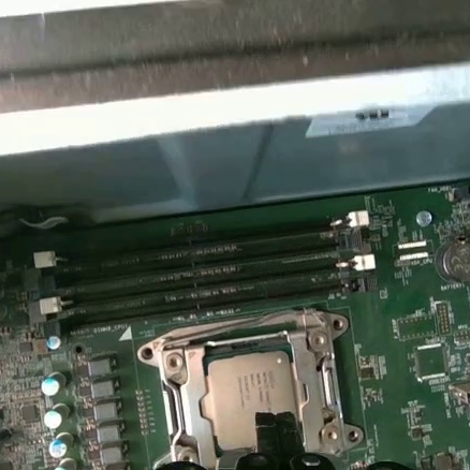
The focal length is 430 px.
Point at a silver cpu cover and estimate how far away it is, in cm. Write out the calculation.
Location: (225, 372)
Opposite edges: (165, 403), (337, 379)
Apparent size = sqrt((337 - 165)^2 + (403 - 379)^2) = 174 px
Physical size: about 8.3 cm
Depth = focal length * physical size / apparent size = 430 * 8.3 / 174 = 20.5 cm
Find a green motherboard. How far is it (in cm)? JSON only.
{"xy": [49, 327], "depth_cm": 18.3}
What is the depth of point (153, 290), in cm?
20.3
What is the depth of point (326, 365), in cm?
20.4
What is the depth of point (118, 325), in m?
0.203
